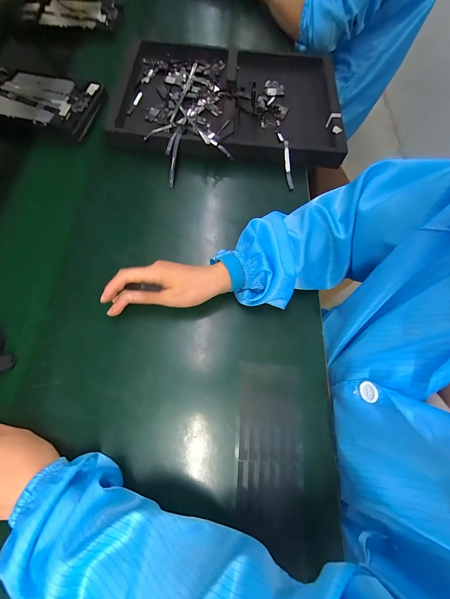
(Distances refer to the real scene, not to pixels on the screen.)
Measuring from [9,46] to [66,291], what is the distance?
29.38 inches

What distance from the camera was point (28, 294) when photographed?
1.164 feet

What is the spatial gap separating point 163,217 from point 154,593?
1.406ft

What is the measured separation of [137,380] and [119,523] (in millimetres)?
148

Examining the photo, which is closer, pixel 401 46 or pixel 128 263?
pixel 128 263

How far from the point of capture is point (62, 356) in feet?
1.06

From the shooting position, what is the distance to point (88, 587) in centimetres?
19.1

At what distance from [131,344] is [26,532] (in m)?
0.19

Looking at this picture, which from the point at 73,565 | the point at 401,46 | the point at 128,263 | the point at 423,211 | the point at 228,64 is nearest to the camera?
the point at 73,565

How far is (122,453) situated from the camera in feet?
0.95

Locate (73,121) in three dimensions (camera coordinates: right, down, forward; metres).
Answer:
(-0.286, -0.337, 0.466)

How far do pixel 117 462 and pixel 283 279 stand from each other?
11.49 inches

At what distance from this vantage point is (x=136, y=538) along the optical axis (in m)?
0.20

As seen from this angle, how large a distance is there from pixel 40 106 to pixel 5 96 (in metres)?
0.07

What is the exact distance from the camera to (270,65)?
540 millimetres

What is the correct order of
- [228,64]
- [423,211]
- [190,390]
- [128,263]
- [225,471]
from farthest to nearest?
1. [228,64]
2. [128,263]
3. [190,390]
4. [225,471]
5. [423,211]

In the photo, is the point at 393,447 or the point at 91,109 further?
the point at 91,109

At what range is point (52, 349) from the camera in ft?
1.07

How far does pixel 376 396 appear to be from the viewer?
0.786 feet

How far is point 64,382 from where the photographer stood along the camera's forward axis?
1.021 ft

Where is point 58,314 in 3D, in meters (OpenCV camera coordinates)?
(-0.229, 0.020, 0.340)

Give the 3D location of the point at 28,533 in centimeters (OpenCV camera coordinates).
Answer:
(-16.2, 19.2, 20.3)

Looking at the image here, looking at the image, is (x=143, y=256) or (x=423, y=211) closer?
(x=423, y=211)
